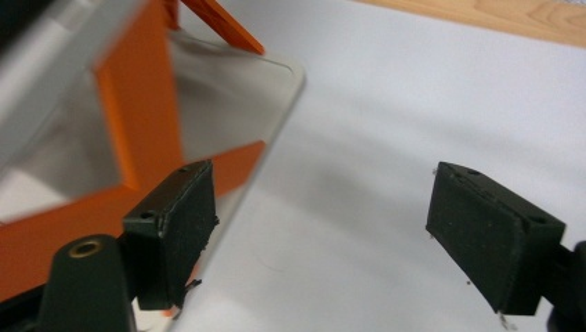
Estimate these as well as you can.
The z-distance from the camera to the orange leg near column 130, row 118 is 0.122 metres.
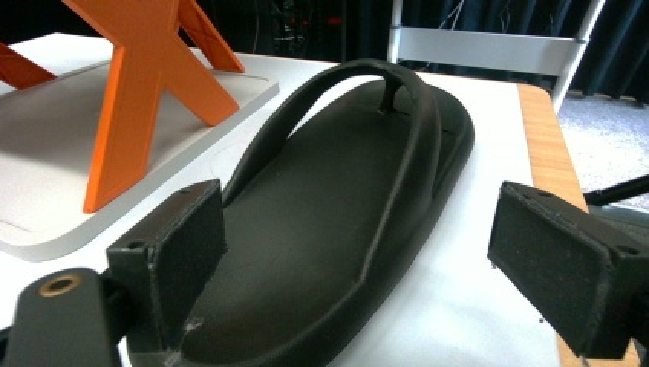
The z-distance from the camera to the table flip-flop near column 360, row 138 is 0.231 metres.
